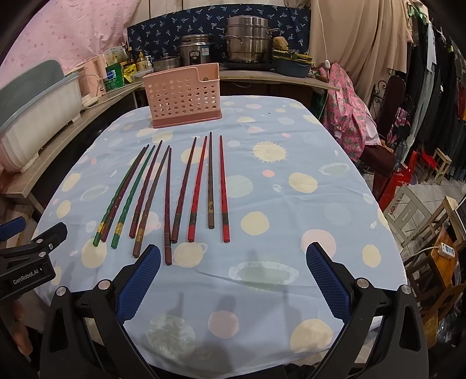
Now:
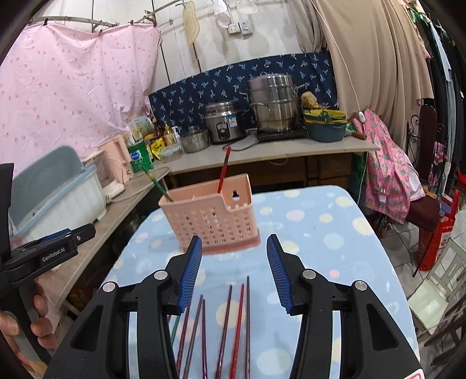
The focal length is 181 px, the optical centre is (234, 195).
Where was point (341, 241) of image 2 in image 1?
[292, 122]
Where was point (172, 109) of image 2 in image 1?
[148, 40]
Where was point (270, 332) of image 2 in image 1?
[231, 164]
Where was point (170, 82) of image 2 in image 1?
[151, 16]
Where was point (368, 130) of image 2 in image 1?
[332, 78]
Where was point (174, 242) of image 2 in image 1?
[145, 123]
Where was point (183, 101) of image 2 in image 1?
[160, 34]
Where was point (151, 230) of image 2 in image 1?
[123, 121]
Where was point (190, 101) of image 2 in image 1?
[167, 33]
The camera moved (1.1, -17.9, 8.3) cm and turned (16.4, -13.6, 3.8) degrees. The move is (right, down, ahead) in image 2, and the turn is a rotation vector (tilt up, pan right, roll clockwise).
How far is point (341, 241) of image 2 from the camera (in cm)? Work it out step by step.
In image 1: (292, 122)
Lens distortion: too large to triangulate
Depth ≈ 32.9 cm
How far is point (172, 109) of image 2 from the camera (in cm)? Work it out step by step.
In image 1: (148, 40)
Lens distortion: too large to triangulate
Depth ≈ 127.8 cm
